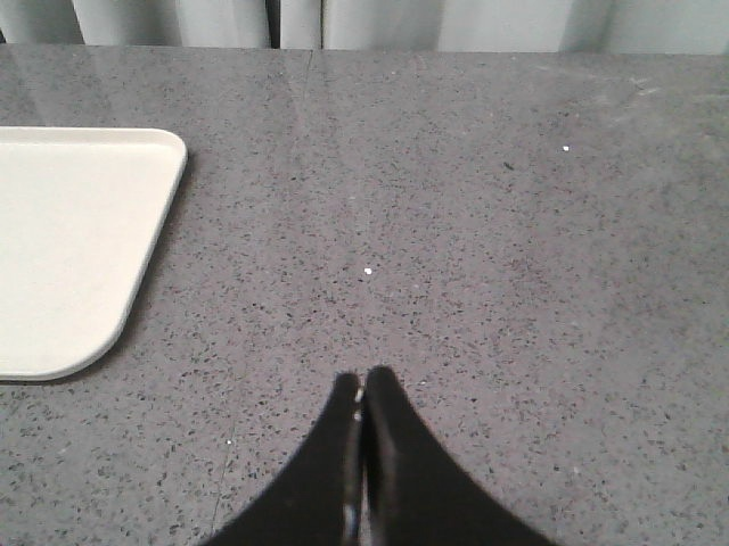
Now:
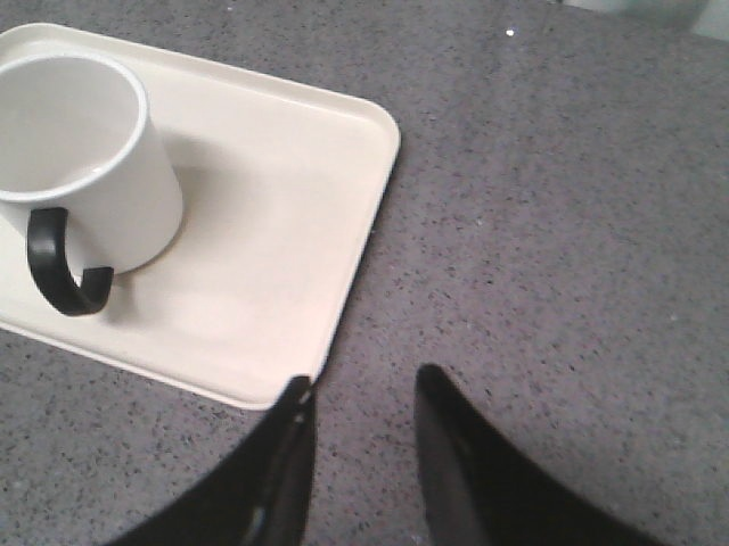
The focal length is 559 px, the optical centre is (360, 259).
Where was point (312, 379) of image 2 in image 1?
[112, 340]
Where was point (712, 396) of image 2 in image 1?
[481, 275]
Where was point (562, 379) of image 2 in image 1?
[353, 292]
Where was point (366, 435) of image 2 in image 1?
[173, 377]
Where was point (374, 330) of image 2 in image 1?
[177, 295]
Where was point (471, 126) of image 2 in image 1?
[254, 137]
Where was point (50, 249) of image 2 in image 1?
out of view
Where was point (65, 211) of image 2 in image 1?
out of view
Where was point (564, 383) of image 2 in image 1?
[356, 295]
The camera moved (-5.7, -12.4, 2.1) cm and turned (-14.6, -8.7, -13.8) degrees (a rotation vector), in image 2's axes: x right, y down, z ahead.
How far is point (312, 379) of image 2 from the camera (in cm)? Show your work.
Match in image 1: (112, 340)
Lens distortion: small
Corrected for the turn = (112, 340) rotated by (14.6, 8.7, 13.8) degrees = (211, 148)
Disparity in y = 148 - 379 = -231 px
Pixels from centre = 148 - 259 = -111 px
Depth = (focal length * move down - pixels from centre * move ahead) / disparity = (559 * (-12.4) - (-111) * 2.1) / (-231) = (-6931.6 - (-233.1)) / (-231) = -6698.5 / (-231) = 29.0 cm
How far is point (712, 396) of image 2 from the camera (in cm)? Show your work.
Match in image 1: (481, 275)
Lens distortion: small
Corrected for the turn = (481, 275) rotated by (14.6, 8.7, 13.8) degrees = (586, 170)
Disparity in y = 170 - 396 = -226 px
Pixels from centre = 170 - 259 = -89 px
Depth = (focal length * move down - pixels from centre * move ahead) / disparity = (559 * (-12.4) - (-89) * 2.1) / (-226) = (-6931.6 - (-186.9)) / (-226) = -6744.7 / (-226) = 29.8 cm
